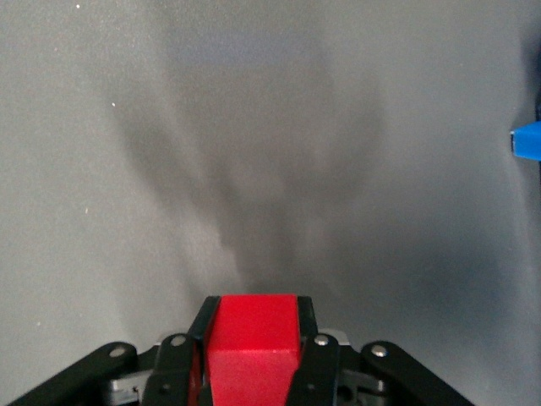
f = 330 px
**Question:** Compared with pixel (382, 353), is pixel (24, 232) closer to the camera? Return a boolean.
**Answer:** false

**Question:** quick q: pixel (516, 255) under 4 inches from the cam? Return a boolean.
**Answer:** false

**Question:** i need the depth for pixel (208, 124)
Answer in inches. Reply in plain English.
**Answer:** The depth is 6.9 inches.

